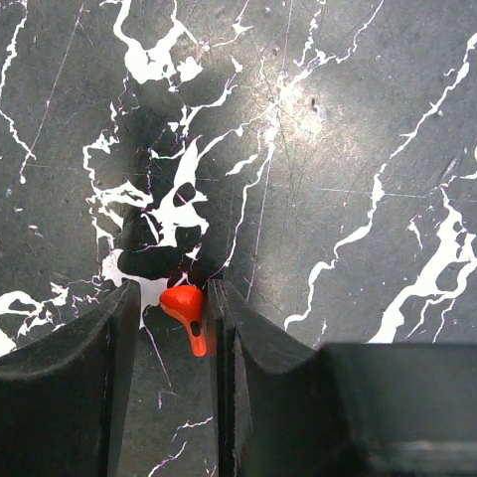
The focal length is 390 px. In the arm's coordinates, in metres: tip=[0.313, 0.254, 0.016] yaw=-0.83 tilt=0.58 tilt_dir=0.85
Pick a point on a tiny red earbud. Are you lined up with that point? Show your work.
Tiny red earbud: pixel (186, 310)
Spot straight below the gripper: (173, 286)
Gap right in the picture: about 0.005 m
Gap up in the picture: about -0.008 m
Picture right, in the arm's axes = (cos(yaw), sin(yaw)) = (cos(-0.83), sin(-0.83)) = (0.675, -0.738)
Picture up, in the arm's axes = (-sin(yaw), cos(yaw)) = (0.738, 0.675)
Move = gap right * picture right + gap up * picture up = 0.005 * (0.675, -0.738) + (-0.008) * (0.738, 0.675) = (-0.003, -0.009) m
Target = tip + move = (0.313, 0.254) + (-0.003, -0.009) = (0.310, 0.245) m
Distance to move = sqrt((-0.003)^2 + (-0.009)^2) = 0.009 m
Lined up (within 0.02 m)? 0.009 < 0.02, so yes
